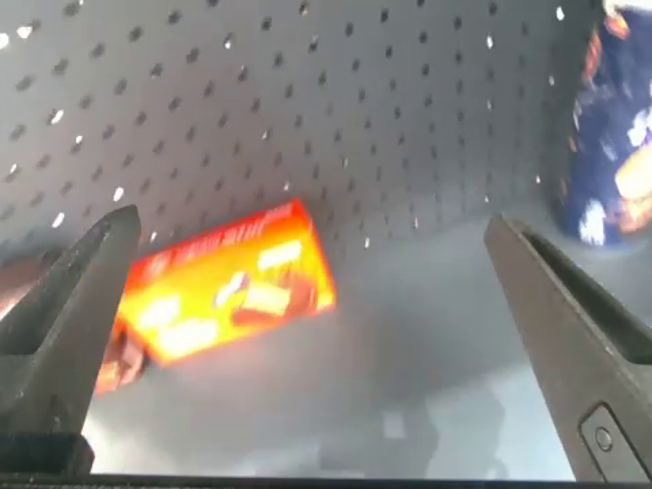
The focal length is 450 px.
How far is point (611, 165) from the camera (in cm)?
30.4
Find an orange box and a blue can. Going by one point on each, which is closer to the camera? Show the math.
Orange box: pixel (237, 280), depth ≈ 35.1 cm
Blue can: pixel (647, 72), depth ≈ 25.9 cm
Comparison: 25.9 < 35.1
Closer to the camera: blue can
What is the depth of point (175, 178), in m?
0.31
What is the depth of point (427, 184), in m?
0.39
